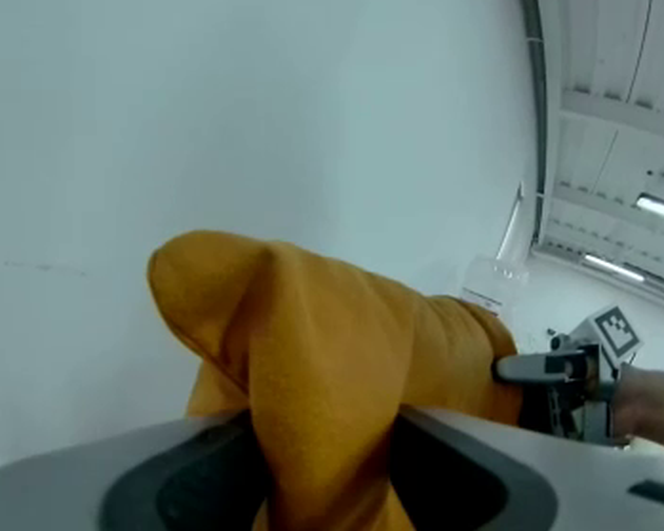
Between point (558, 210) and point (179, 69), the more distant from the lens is point (558, 210).
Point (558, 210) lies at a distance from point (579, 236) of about 104.5 cm.
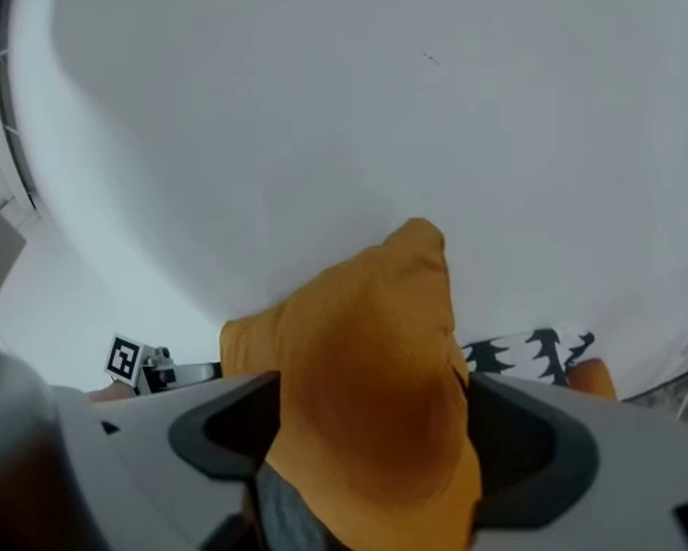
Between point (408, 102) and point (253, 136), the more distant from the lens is point (253, 136).
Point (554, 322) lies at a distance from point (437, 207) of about 15.9 cm.
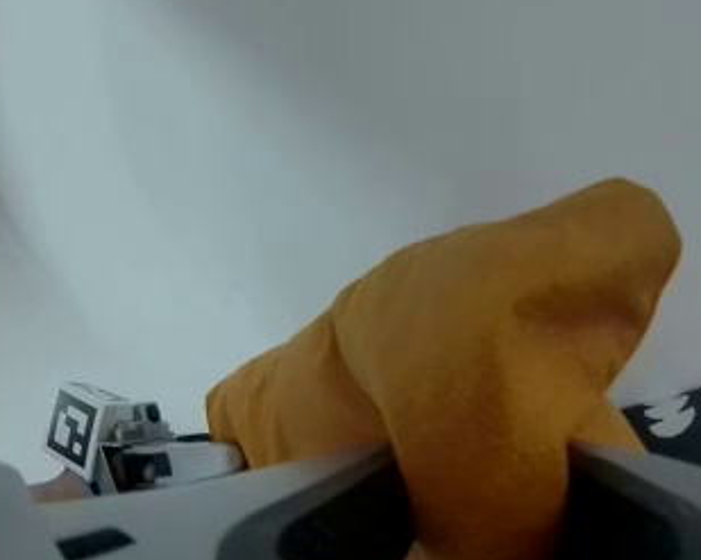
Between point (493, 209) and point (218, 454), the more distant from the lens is point (218, 454).
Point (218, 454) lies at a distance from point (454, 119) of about 28.7 cm.
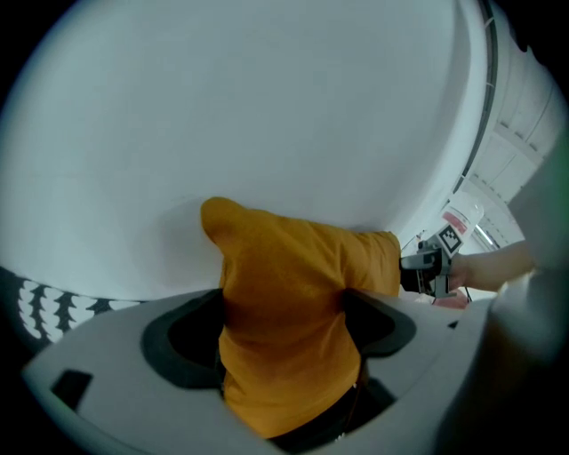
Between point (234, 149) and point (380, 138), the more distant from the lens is point (380, 138).
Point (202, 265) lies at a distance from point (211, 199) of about 6.3 cm.
